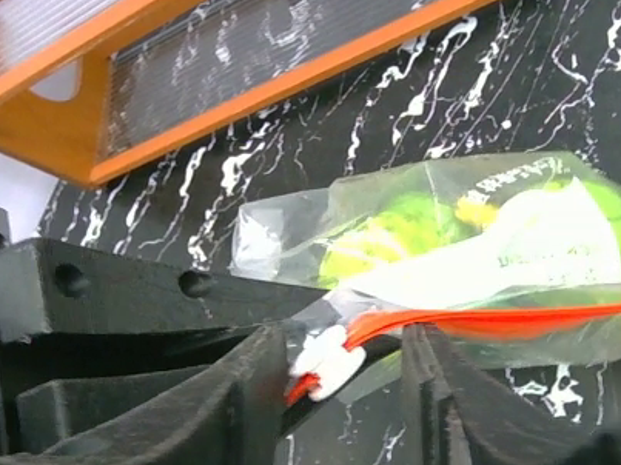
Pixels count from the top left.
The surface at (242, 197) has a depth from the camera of 561 mm.
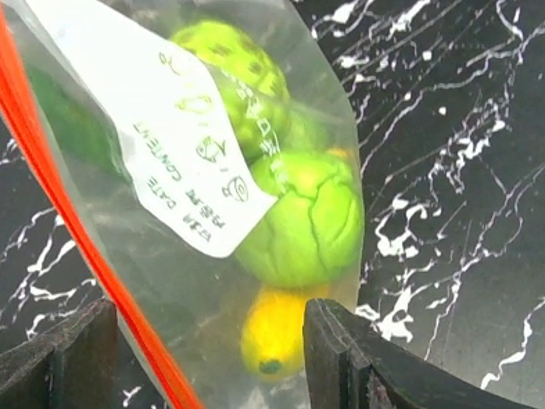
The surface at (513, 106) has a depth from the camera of 366 mm.
